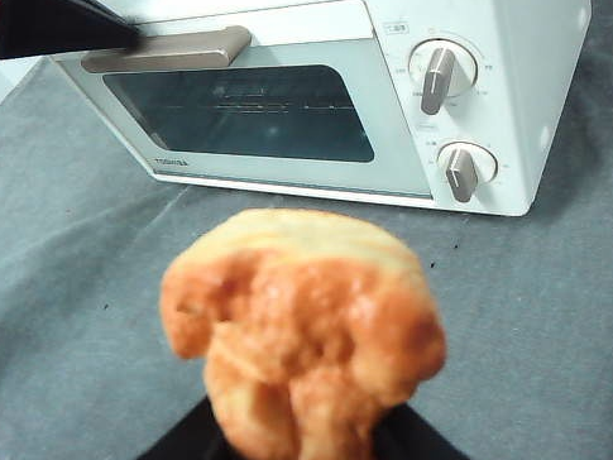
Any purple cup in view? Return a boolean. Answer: false
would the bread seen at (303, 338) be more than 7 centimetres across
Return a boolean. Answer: false
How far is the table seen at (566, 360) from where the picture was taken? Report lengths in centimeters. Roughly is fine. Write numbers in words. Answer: thirty-four centimetres
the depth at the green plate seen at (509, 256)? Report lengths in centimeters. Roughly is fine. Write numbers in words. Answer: not found
